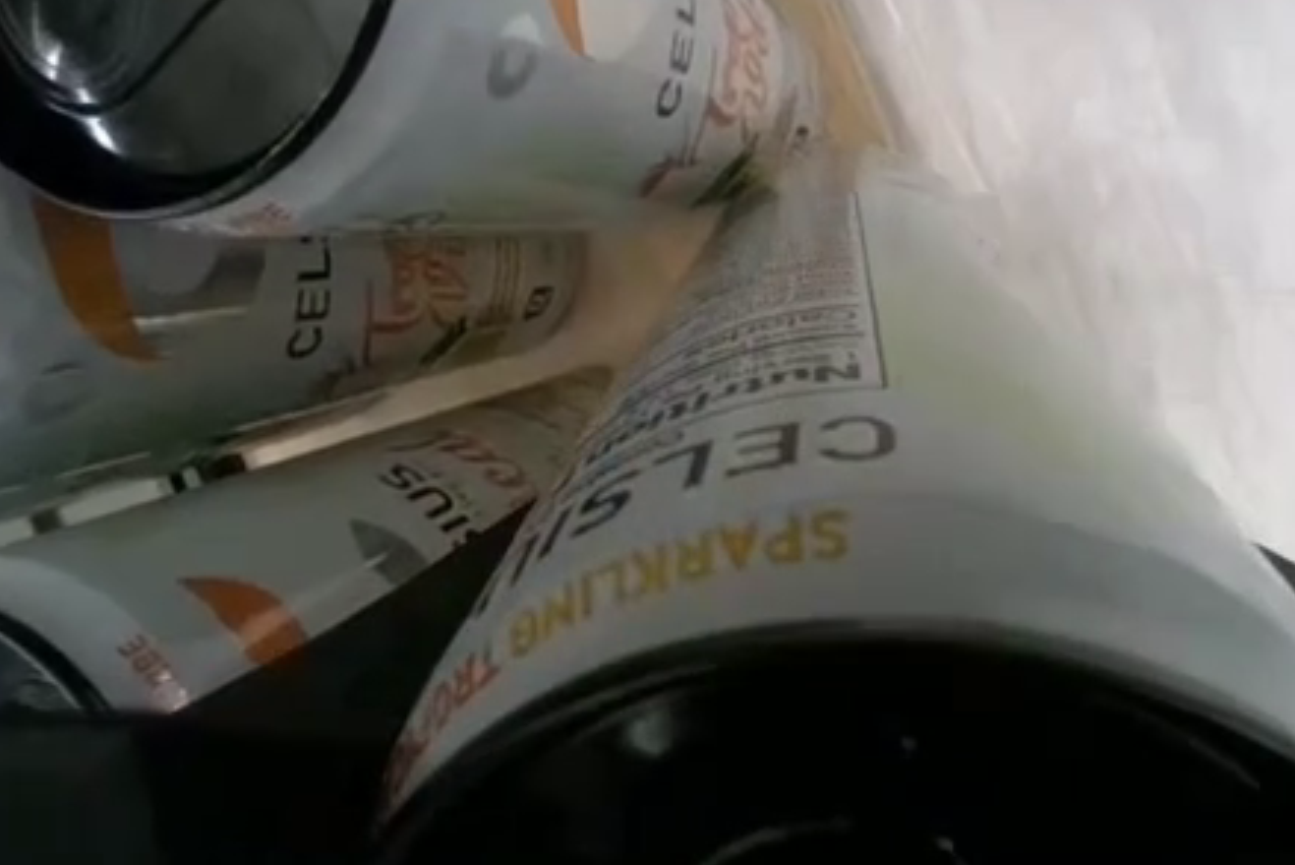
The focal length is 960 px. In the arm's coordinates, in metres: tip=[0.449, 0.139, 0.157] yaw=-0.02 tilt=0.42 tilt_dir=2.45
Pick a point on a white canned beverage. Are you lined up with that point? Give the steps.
White canned beverage: pixel (865, 494)
Where the gripper would land: (813, 521)
Error right in the picture ≈ 0.015 m
Error up in the picture ≈ 0.015 m
Picture right, in the arm's axes = (cos(yaw), sin(yaw)) = (cos(-0.02), sin(-0.02)) = (1.000, -0.020)
Picture up, in the arm's axes = (-sin(yaw), cos(yaw)) = (0.020, 1.000)
Move = error right * picture right + error up * picture up = 0.015 * (1.000, -0.020) + 0.015 * (0.020, 1.000) = (0.015, 0.015) m
Goal = tip + move = (0.449, 0.139) + (0.015, 0.015) = (0.464, 0.154) m
Length of the move = sqrt(0.015^2 + 0.015^2) = 0.021 m
Lined up (within 0.02 m)? 0.021 >= 0.02, so no
